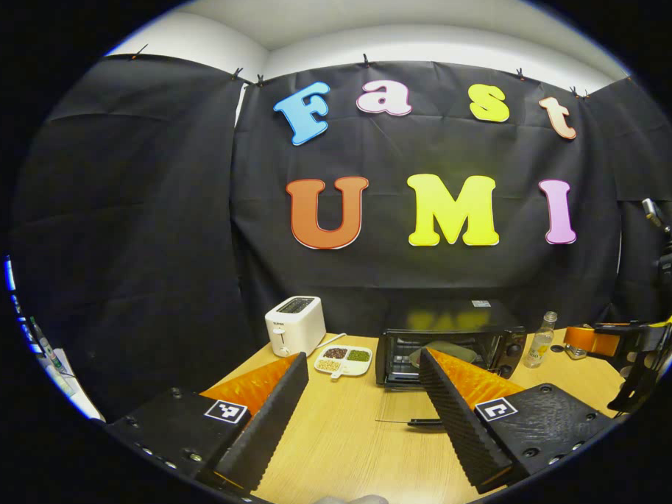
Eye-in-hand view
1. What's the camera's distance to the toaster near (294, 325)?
22.7 in.
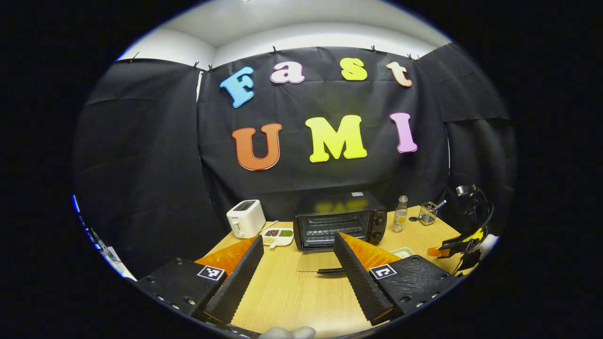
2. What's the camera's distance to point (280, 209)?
33.5 in.
